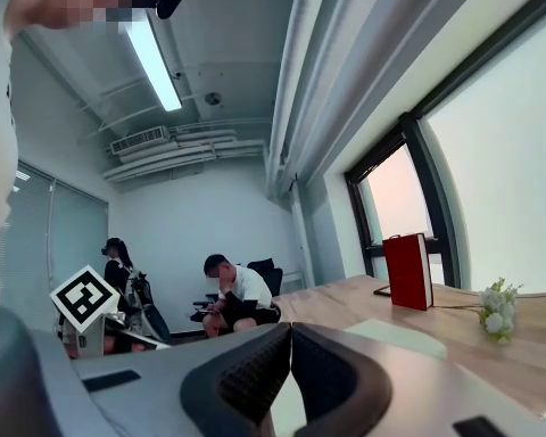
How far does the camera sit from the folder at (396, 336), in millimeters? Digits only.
270
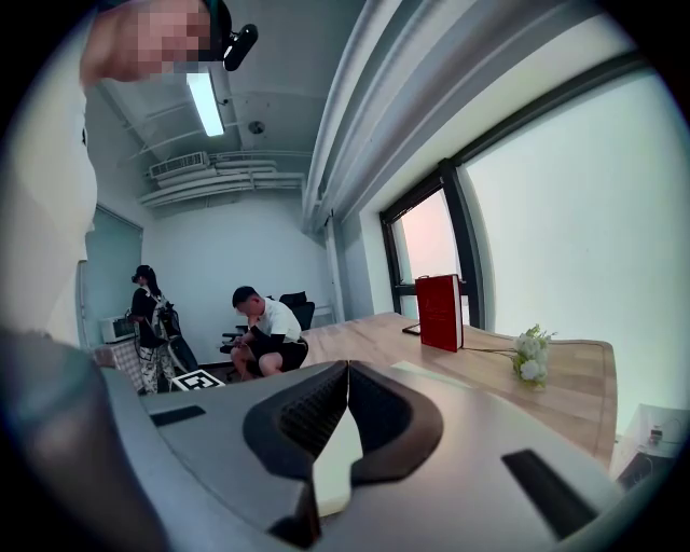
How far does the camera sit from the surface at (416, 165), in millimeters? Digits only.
978
